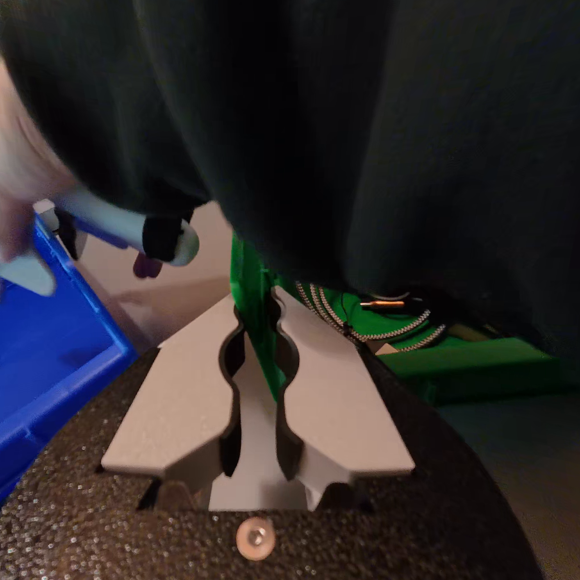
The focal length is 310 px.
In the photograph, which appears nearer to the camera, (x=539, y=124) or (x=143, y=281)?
(x=539, y=124)

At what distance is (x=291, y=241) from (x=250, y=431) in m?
0.136

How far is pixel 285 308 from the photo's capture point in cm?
11.6

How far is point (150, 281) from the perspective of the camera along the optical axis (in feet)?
0.979

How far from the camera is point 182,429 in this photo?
2.60 inches

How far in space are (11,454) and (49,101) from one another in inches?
6.42

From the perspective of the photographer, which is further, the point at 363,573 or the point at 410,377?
the point at 410,377

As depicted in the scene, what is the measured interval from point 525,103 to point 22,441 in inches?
8.44

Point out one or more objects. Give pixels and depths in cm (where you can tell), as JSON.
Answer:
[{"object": "dark sleeve", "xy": [330, 110], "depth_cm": 6.1}, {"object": "gold-tipped plug", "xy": [382, 304], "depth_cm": 21.4}, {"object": "green bin", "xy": [452, 365], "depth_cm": 13.6}, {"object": "grey braided cable", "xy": [325, 313]}]

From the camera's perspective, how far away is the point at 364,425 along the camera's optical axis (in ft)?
0.238

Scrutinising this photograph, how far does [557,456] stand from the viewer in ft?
0.483

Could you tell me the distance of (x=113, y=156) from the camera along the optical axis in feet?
0.307

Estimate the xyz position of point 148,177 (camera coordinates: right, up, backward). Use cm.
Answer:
(-4.2, 3.2, -9.2)

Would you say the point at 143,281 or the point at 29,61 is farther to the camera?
the point at 143,281

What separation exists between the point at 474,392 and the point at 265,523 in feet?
0.456

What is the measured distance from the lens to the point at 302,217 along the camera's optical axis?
7.2 cm

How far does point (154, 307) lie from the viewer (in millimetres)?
268

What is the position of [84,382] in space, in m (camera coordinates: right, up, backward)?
(-0.111, -0.050, -0.154)
